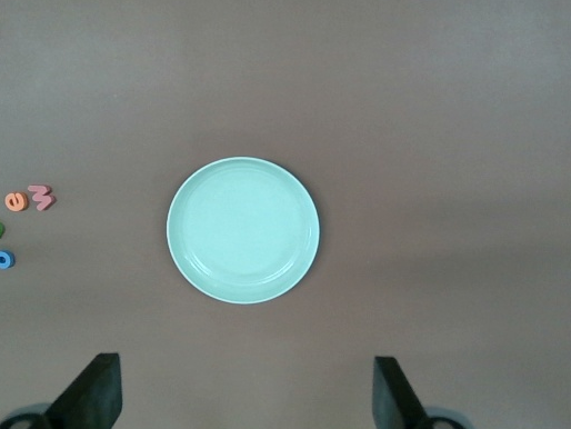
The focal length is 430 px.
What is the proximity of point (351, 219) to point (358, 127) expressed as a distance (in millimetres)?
122

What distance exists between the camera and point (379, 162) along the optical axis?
56.4cm

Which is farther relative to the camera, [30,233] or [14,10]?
[30,233]

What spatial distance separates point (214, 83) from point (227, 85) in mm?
16

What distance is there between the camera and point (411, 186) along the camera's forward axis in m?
0.571

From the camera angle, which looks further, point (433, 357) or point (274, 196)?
point (433, 357)

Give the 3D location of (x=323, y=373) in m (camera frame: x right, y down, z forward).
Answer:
(0.056, 0.233, 0.631)

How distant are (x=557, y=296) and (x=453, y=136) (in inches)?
10.84

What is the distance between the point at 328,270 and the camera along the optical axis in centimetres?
59.7

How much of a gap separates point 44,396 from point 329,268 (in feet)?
1.540

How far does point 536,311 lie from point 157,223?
1.785 ft

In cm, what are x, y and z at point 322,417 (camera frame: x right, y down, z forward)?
(5.6, 30.4, 64.7)

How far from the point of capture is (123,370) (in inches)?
24.79

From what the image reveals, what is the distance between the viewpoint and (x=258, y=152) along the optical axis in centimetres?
56.1

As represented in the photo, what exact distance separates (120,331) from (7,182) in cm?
25.7

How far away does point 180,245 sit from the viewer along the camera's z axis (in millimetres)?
573

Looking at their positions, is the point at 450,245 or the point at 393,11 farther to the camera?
the point at 450,245

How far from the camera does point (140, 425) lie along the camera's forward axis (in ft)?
2.132

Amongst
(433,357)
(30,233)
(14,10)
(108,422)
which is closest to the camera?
(108,422)

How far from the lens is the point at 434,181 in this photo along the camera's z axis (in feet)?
1.870

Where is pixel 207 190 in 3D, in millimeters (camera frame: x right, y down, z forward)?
(-103, -32, 566)

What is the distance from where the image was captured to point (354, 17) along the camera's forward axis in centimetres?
52.5

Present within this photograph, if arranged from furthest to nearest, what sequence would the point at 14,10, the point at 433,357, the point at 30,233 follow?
the point at 433,357 → the point at 30,233 → the point at 14,10
